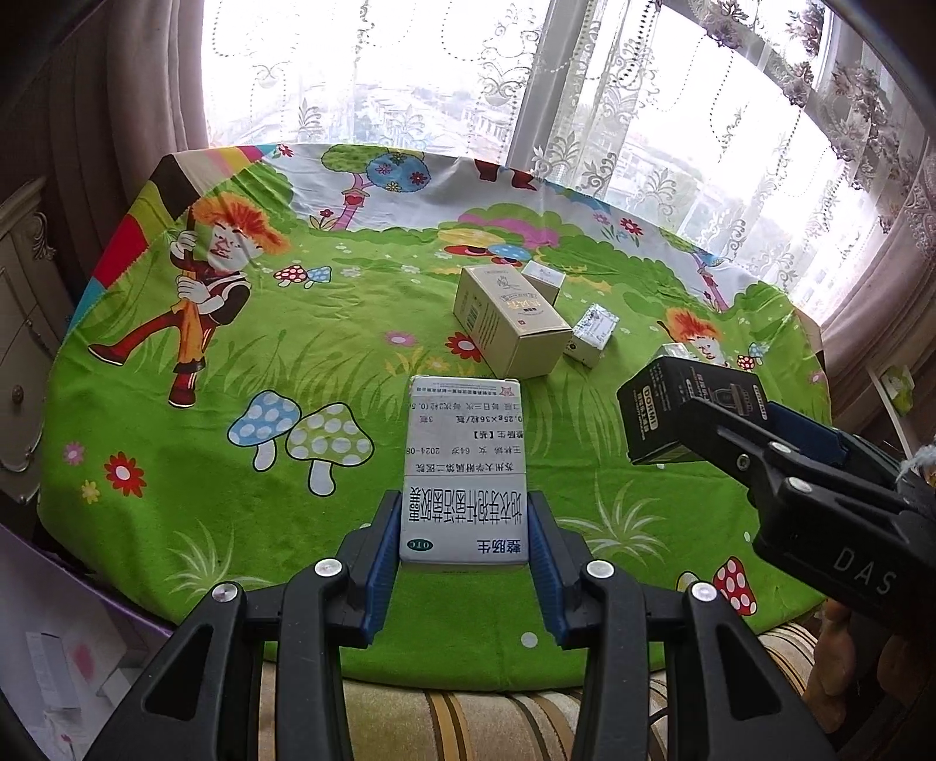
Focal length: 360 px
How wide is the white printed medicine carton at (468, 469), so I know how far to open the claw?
About 3.9 centimeters
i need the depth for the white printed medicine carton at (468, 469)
About 11.5 centimeters
